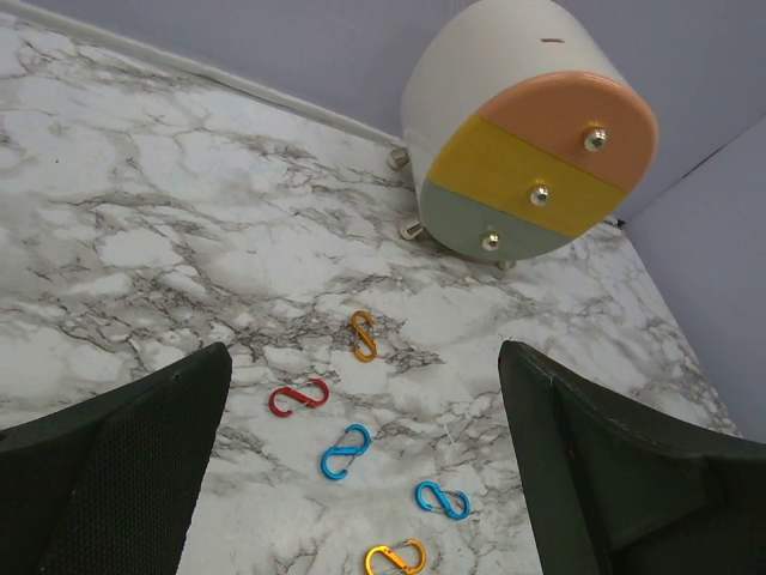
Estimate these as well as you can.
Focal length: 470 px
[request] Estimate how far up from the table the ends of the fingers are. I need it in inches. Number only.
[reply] 8.5
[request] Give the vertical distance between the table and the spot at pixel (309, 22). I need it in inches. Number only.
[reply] 3.7
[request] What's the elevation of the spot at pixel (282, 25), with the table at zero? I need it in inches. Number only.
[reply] 3.1
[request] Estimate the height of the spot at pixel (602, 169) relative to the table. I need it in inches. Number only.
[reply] 7.3
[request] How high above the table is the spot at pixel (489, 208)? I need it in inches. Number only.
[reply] 3.7
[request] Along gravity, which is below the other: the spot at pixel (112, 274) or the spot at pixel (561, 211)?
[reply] spot at pixel (112, 274)
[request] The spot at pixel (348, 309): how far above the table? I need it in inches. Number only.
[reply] 0.0
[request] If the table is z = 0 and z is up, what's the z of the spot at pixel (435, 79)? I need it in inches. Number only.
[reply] 5.6
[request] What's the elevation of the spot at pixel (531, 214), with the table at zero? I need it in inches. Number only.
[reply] 4.2
